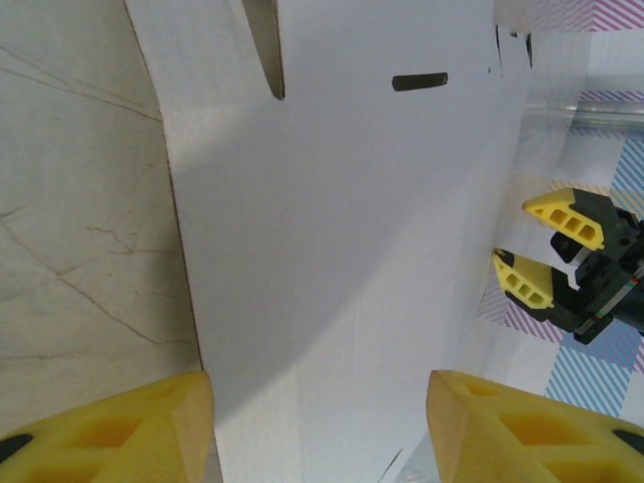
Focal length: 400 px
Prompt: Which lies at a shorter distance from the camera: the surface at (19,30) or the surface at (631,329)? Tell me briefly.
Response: The surface at (19,30).

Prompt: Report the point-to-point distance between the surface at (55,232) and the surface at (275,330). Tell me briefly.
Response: Approximately 70 mm.

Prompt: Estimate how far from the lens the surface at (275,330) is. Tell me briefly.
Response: Approximately 125 mm.

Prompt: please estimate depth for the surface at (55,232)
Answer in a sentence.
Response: The camera is 72 mm from the surface at (55,232).

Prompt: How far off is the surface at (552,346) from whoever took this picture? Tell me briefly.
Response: Maybe 591 mm.

